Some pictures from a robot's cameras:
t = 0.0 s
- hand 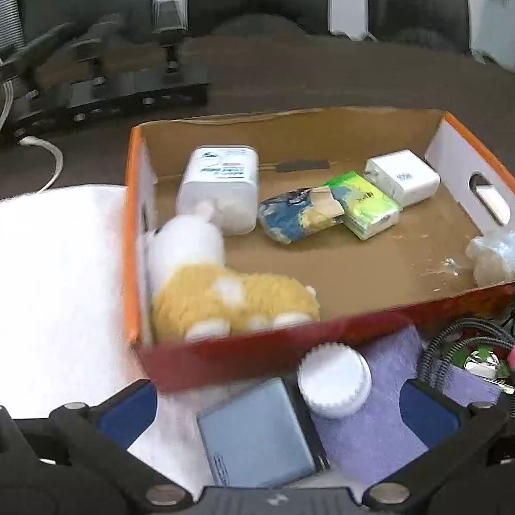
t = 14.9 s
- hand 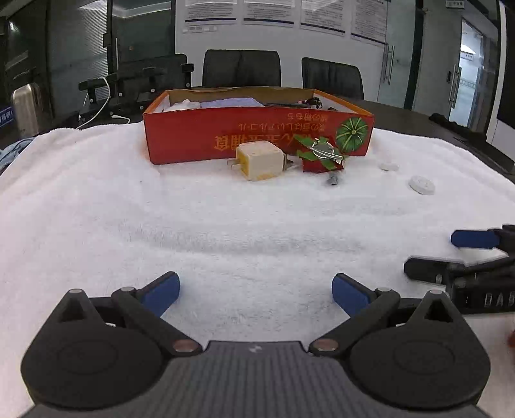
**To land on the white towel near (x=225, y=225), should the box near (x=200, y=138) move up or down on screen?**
Down

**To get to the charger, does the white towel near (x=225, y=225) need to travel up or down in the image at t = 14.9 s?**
Up

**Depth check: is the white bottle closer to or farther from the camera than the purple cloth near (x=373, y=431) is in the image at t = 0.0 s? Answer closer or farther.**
Farther

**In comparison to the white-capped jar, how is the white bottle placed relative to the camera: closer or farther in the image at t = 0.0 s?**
Farther

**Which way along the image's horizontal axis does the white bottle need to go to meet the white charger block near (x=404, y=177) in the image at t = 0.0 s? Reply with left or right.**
Right

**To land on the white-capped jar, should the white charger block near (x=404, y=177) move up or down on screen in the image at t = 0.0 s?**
Down

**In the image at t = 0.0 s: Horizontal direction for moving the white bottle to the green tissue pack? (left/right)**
Right

